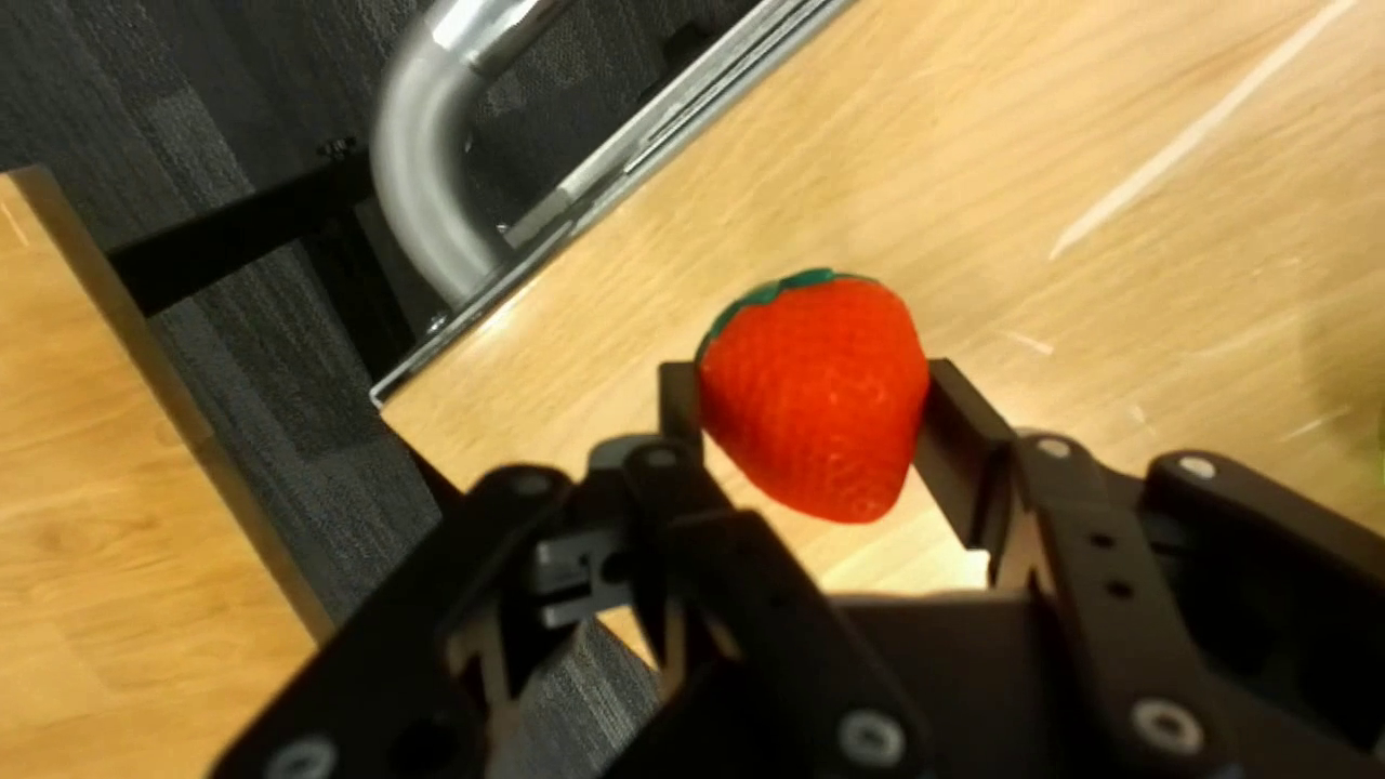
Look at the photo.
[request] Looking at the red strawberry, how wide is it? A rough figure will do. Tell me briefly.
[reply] Around 4 centimeters, I'd say.
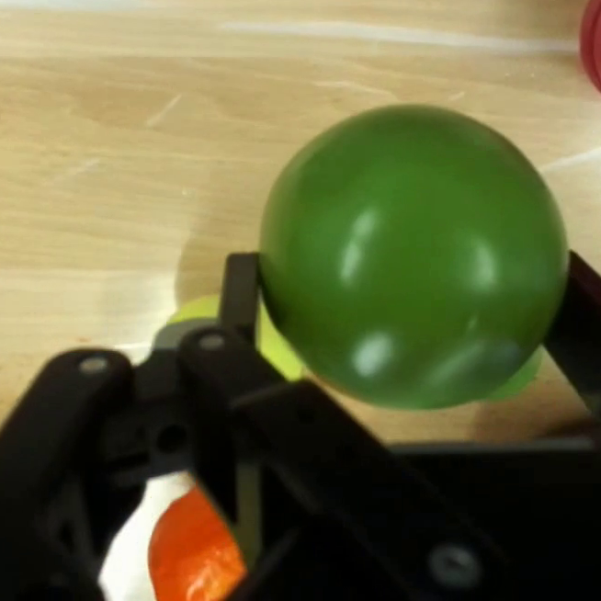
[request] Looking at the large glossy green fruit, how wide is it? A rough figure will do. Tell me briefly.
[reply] Around 6 centimeters, I'd say.
